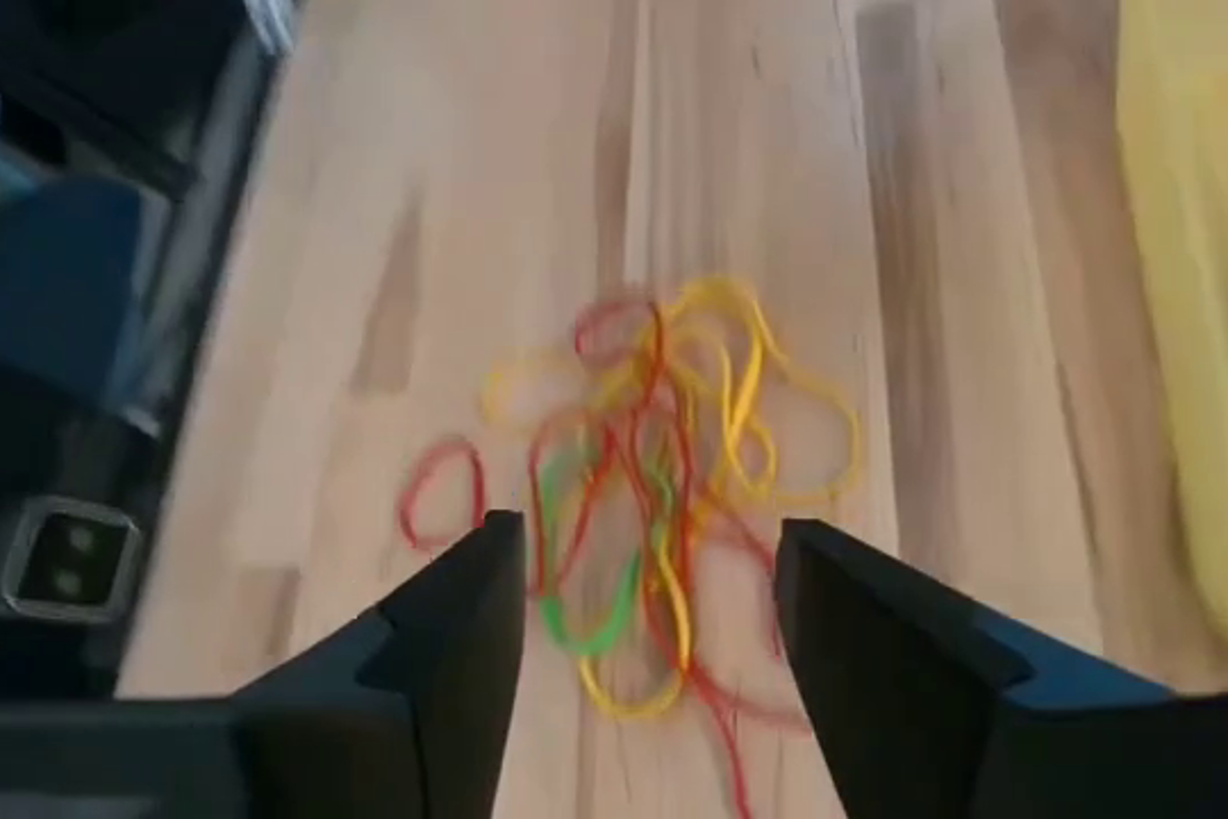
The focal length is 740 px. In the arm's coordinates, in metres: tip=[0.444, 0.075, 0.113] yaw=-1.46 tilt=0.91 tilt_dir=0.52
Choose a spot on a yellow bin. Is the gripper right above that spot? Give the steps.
Yellow bin: at (1208, 103)
Where the gripper would land: (816, 641)
Gap right in the picture ≈ 0.128 m
Gap up in the picture ≈ 0.137 m
Picture right, in the arm's axes = (cos(yaw), sin(yaw)) = (cos(-1.46), sin(-1.46)) = (0.111, -0.994)
Picture up, in the arm's axes = (-sin(yaw), cos(yaw)) = (0.994, 0.111)
Move = gap right × picture right + gap up × picture up = 0.128 × (0.111, -0.994) + 0.137 × (0.994, 0.111) = (0.150, -0.112) m
Goal = tip + move = (0.444, 0.075) + (0.150, -0.112) = (0.594, -0.037) m
Distance to move = √(0.150² + (-0.112)²) = 0.187 m
Lined up (within 0.02 m)? 0.187 ≥ 0.02, so no
